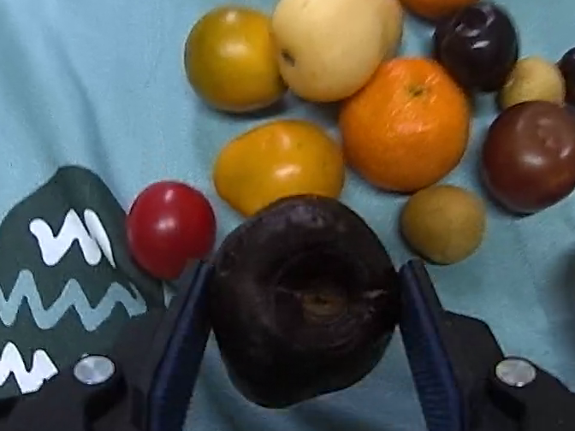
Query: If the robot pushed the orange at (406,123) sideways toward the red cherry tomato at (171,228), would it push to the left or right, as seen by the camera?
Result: Left.
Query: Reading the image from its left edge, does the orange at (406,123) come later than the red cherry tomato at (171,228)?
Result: Yes.
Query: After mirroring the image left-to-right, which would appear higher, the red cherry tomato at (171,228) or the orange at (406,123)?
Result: The orange.
